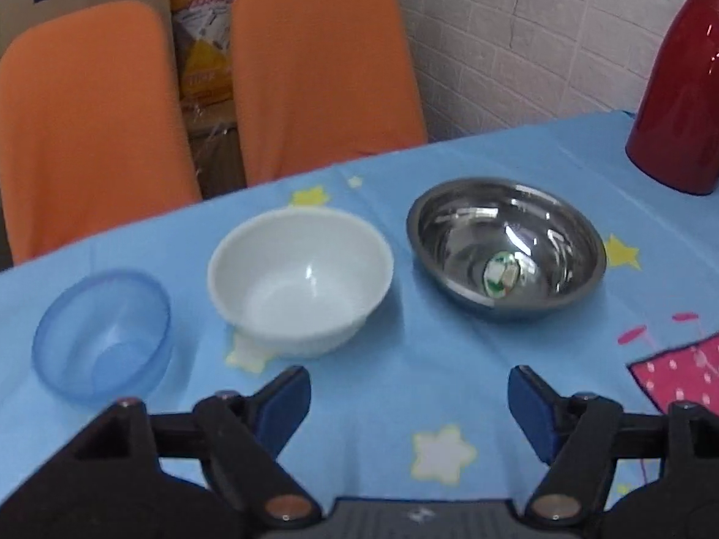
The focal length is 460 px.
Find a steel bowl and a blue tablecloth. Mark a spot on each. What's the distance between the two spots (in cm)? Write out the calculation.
Steel bowl: pixel (506, 248), depth ≈ 35.8 cm
Blue tablecloth: pixel (473, 364), depth ≈ 28.9 cm
Difference across the image ≈ 8.4 cm
Depth difference = 35.8 - 28.9 = 6.9 cm
Total distance = √(difference across the image² + depth difference²) = √(8.4² + 6.9²) = 10.9 cm
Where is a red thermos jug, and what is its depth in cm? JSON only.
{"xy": [711, 77], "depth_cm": 41.6}
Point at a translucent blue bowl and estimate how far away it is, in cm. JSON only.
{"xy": [102, 335], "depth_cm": 25.8}
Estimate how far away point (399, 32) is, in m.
0.85
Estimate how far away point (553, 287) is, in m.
0.33
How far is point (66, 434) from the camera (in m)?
0.20
